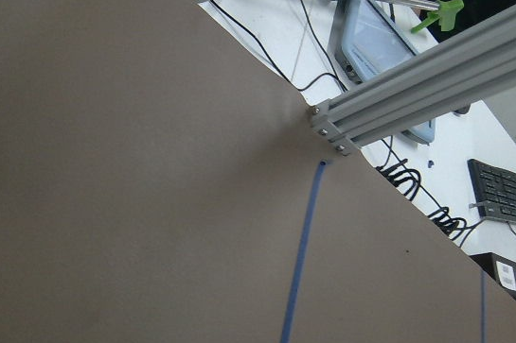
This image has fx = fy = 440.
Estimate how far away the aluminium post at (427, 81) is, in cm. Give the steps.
True size ≈ 6.3 cm
Edges: (415, 57), (443, 113)
Size in the image = sqrt((443 - 415)^2 + (113 - 57)^2) = 63 px
Depth = focal length * true size / size in the image = 440 * 6.3 / 63 = 44.0 cm
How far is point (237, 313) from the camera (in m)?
0.366
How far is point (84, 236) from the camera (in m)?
0.300
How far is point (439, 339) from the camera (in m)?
0.567
